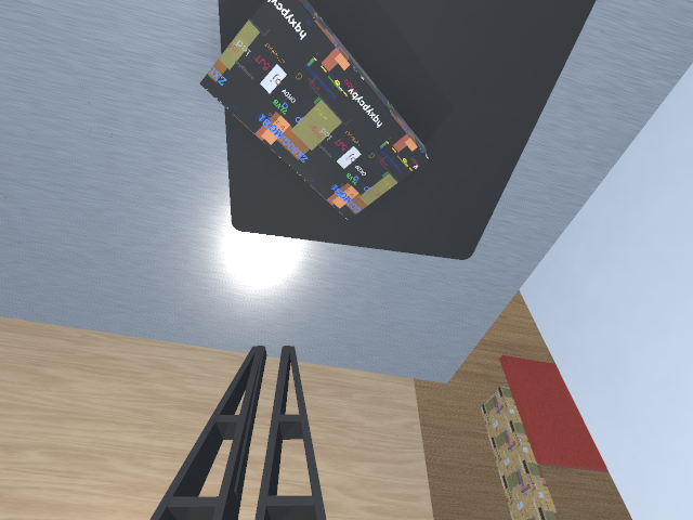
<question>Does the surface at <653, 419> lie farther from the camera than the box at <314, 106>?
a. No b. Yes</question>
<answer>b. Yes</answer>
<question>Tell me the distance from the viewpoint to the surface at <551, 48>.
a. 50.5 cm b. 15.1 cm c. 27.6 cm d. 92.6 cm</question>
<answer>c. 27.6 cm</answer>
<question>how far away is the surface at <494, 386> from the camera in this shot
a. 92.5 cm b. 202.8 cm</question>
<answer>b. 202.8 cm</answer>
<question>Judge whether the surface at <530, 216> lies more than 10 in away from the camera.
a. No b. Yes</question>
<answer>b. Yes</answer>
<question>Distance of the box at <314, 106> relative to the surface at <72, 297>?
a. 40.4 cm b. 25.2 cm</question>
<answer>a. 40.4 cm</answer>
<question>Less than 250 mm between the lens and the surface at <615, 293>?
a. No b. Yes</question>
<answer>a. No</answer>
